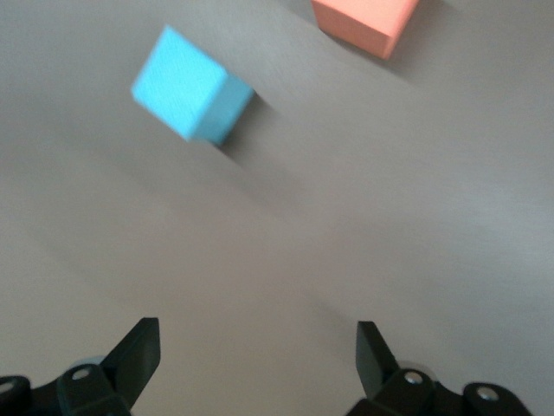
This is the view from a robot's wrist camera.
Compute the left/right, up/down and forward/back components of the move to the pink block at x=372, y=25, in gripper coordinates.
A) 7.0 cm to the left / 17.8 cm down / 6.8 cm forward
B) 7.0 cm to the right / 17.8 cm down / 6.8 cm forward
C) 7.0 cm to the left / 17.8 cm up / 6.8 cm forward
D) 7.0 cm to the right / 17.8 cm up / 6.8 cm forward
D)
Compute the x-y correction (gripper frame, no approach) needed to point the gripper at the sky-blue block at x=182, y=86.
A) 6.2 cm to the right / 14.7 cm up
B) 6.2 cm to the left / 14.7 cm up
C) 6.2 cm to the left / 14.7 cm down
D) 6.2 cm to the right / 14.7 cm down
B)
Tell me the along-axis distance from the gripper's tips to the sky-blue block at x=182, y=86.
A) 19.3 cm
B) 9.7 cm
B)
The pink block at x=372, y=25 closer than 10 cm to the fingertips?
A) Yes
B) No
B)
